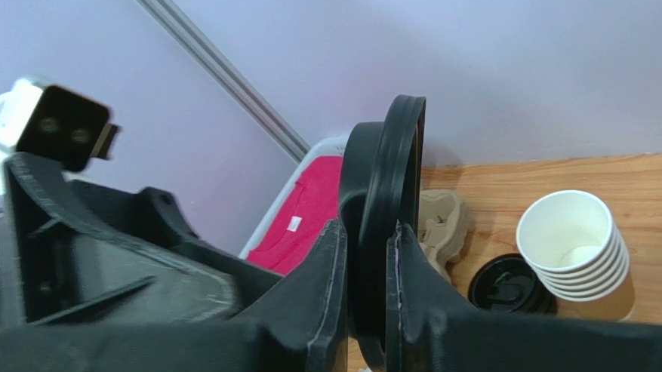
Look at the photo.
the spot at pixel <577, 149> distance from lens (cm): 65.9
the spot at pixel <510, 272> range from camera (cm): 57.0
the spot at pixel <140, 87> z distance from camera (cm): 81.2
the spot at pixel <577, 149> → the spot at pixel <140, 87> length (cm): 68.2
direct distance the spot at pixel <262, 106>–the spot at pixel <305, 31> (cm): 24.2
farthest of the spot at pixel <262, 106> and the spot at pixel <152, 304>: spot at pixel <262, 106>
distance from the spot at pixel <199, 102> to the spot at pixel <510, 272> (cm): 59.5
